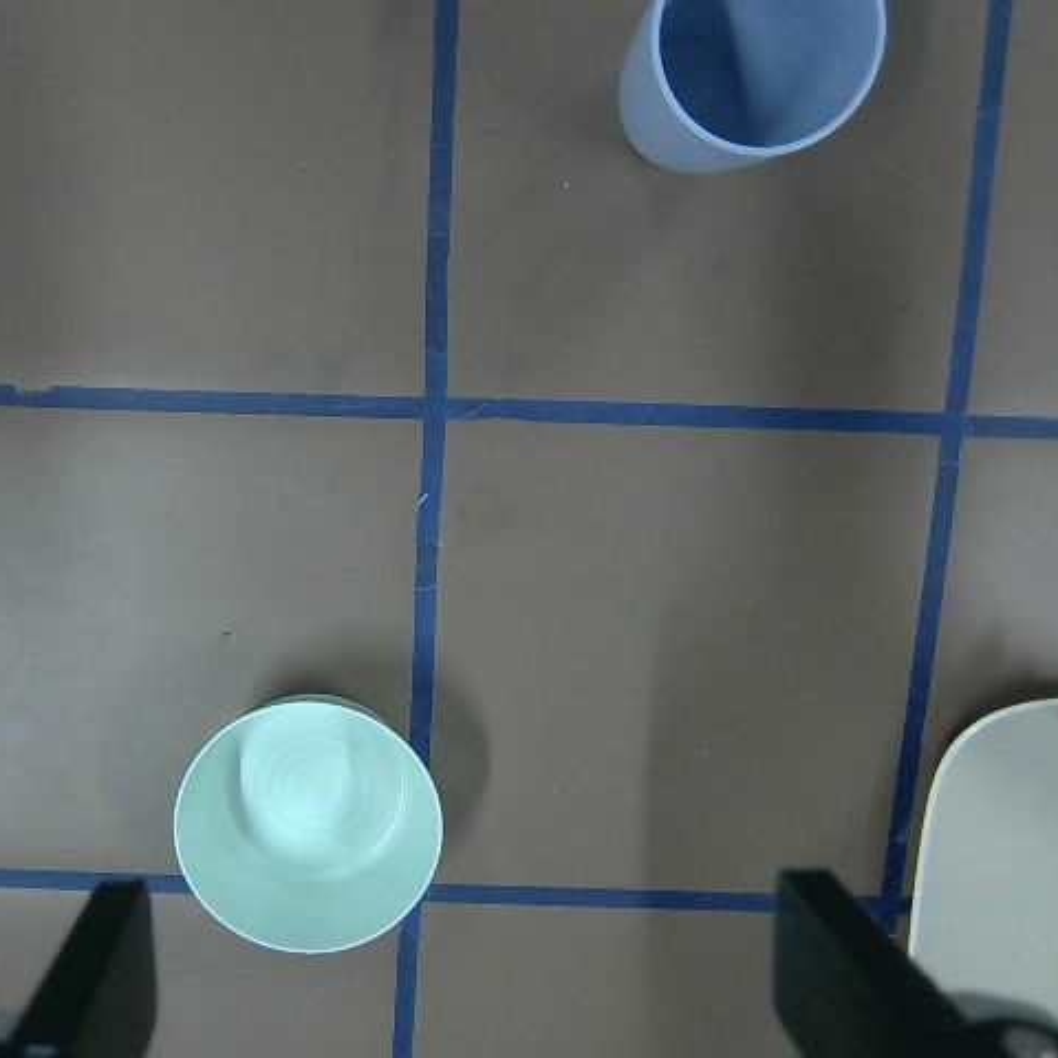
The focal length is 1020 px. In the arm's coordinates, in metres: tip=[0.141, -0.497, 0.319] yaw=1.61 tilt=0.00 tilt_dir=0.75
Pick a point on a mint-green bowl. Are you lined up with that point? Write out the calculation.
Mint-green bowl: at (309, 823)
Going straight down, the gripper lands at: (411, 584)
Offset right in the picture ≈ -0.052 m
Offset up in the picture ≈ -0.117 m
Picture right, in the arm's axes = (cos(yaw), sin(yaw)) = (cos(1.61), sin(1.61)) = (-0.039, 0.999)
Picture up, in the arm's axes = (-sin(yaw), cos(yaw)) = (-0.999, -0.039)
Move = offset right × picture right + offset up × picture up = -0.052 × (-0.039, 0.999) + (-0.117) × (-0.999, -0.039) = (0.119, -0.047) m
Target = tip + move = (0.141, -0.497) + (0.119, -0.047) = (0.260, -0.544) m
Distance to move = √(0.119² + (-0.047)²) = 0.128 m
Lined up (within 0.02 m)? 0.128 ≥ 0.02, so no
